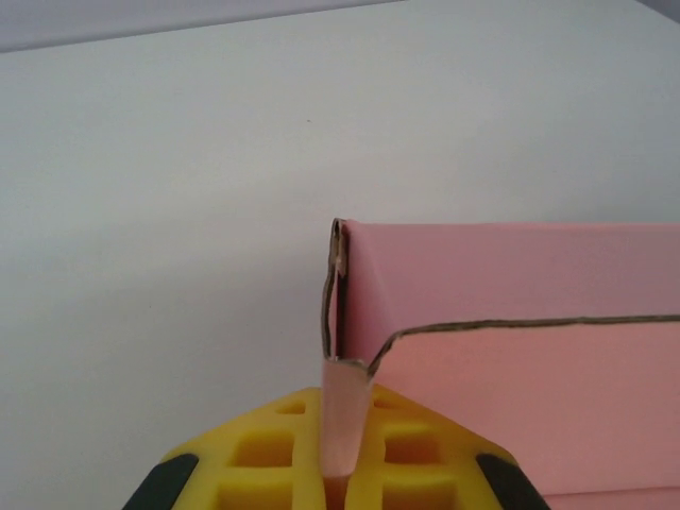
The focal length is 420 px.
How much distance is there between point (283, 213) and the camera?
0.27 meters

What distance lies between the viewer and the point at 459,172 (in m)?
0.31

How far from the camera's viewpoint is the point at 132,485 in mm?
175

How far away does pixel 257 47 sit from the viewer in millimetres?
391

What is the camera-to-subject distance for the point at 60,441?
0.596ft

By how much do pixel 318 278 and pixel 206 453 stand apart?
182 millimetres

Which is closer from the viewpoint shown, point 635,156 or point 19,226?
point 19,226

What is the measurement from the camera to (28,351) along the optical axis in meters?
0.20

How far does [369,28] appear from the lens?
1.431 ft

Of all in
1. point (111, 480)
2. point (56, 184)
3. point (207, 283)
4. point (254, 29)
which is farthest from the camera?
point (254, 29)

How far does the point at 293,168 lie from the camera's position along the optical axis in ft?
0.98

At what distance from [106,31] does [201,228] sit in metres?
0.29

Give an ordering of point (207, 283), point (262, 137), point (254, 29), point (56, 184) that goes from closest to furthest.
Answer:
point (207, 283), point (56, 184), point (262, 137), point (254, 29)

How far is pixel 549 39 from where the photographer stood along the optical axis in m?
0.46

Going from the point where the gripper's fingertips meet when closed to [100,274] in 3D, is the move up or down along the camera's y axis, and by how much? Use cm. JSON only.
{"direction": "up", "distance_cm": 2.4}

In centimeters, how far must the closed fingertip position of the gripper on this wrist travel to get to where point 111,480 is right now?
14.1

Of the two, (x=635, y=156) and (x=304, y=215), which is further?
(x=635, y=156)

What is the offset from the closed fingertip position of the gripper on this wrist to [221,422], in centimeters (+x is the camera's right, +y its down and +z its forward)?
(-5.5, 4.3, 10.0)

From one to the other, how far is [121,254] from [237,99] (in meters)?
0.17

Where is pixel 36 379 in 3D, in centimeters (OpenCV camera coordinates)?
(-14.2, 5.9, 19.6)

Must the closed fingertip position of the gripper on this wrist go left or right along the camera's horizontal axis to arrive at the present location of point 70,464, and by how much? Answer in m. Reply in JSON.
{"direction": "left", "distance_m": 0.116}

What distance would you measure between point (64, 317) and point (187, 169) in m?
0.12

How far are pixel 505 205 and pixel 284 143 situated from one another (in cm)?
16.8

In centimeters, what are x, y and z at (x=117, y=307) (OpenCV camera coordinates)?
(-11.7, 2.8, 22.2)

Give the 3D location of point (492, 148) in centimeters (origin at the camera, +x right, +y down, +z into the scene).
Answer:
(12.6, -8.6, 33.5)

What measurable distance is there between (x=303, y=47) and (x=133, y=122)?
180 mm

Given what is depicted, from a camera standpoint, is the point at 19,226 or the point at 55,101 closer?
the point at 19,226
